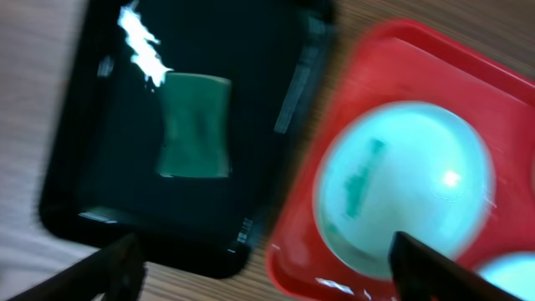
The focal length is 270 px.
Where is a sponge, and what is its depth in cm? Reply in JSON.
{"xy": [195, 125], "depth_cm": 25.7}
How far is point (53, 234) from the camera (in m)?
0.251
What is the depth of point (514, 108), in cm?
28.9
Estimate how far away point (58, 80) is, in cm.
24.0
